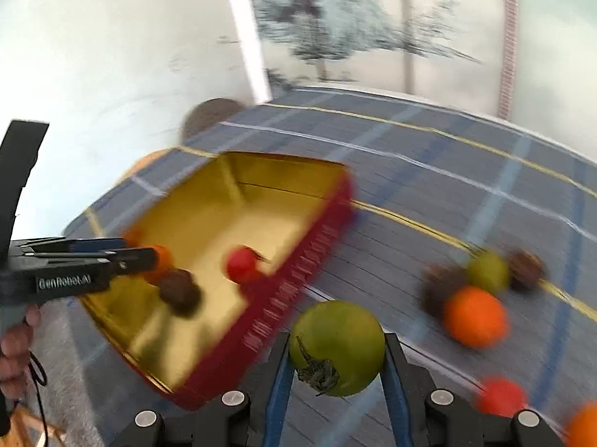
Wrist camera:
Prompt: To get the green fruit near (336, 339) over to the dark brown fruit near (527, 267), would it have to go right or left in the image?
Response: Right.

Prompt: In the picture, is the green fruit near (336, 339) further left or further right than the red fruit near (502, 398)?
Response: Left.

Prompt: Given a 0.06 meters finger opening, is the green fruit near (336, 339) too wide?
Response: No.

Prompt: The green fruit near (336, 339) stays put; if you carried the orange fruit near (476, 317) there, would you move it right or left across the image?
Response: Left.

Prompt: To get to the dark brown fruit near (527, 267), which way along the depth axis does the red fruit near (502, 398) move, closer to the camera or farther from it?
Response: Farther.

